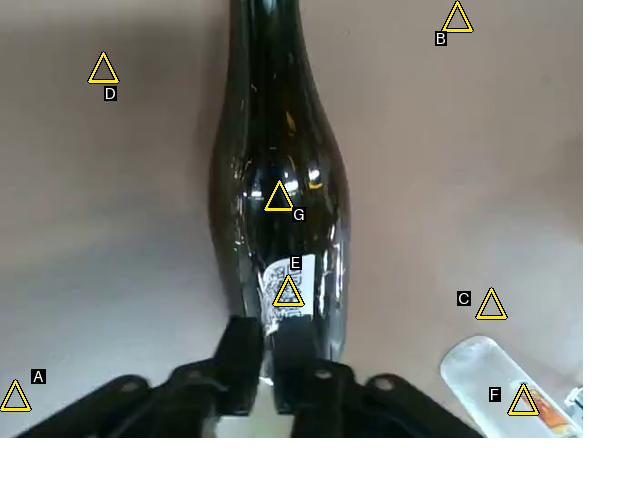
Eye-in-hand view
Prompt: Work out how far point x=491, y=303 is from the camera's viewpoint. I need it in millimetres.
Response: 446

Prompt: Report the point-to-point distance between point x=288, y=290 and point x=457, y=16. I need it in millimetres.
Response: 210

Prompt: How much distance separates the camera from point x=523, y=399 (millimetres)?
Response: 405

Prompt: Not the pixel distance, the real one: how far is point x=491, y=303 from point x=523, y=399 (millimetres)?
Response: 111

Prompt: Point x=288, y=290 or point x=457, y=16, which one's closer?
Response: point x=288, y=290

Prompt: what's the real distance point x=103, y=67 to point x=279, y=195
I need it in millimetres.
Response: 113

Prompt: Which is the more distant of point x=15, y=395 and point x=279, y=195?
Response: point x=15, y=395

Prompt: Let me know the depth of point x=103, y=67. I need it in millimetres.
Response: 180

